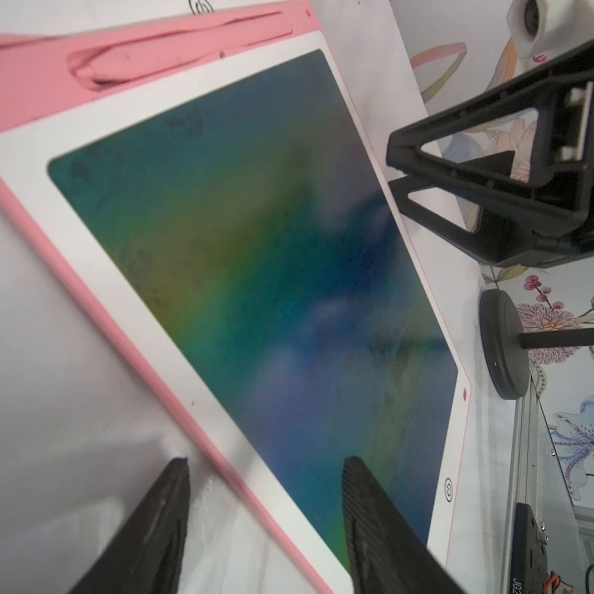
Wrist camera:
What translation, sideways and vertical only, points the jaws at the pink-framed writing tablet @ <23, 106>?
6.1 centimeters to the left, 8.9 centimeters up
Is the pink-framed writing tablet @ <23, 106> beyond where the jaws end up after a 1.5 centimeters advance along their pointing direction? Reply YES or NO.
YES
